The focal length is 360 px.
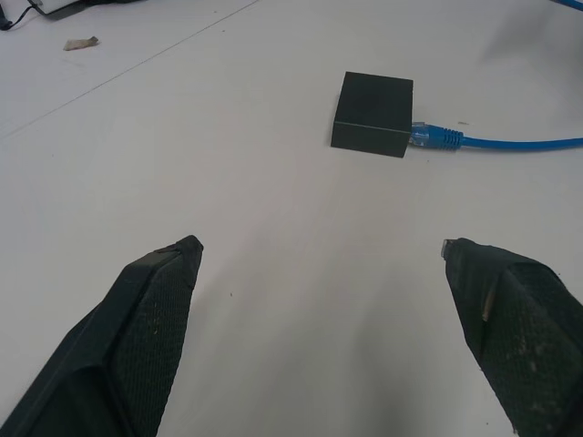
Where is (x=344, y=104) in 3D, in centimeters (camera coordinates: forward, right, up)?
(21.4, 3.2, 6.9)

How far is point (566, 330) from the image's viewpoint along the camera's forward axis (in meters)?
0.06

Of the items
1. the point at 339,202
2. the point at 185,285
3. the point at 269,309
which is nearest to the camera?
the point at 185,285

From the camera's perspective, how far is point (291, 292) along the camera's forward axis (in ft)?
0.51

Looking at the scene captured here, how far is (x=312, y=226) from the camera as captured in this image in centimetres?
17.9

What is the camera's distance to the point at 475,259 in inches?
3.25

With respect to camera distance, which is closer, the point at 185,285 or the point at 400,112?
the point at 185,285

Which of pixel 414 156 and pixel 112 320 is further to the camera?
pixel 414 156

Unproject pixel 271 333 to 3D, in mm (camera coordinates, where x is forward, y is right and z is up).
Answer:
(145, -8, -46)

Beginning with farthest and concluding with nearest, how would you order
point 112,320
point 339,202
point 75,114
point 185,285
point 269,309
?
point 75,114, point 339,202, point 269,309, point 185,285, point 112,320

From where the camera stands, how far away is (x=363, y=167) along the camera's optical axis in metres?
0.21

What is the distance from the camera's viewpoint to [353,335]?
0.14 m

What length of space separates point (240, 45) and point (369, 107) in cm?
14.6

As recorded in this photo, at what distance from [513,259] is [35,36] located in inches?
15.34

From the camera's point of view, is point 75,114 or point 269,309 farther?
point 75,114

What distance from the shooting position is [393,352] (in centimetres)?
13.6

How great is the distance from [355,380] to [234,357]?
1.81 inches

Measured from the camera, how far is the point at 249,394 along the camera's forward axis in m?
0.13

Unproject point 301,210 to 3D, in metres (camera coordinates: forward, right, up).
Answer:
(0.186, 0.005, 0.005)

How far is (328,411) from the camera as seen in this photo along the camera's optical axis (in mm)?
127

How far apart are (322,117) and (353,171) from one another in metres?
0.05

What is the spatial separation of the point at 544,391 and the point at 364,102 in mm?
184

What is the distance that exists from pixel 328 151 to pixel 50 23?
0.30m
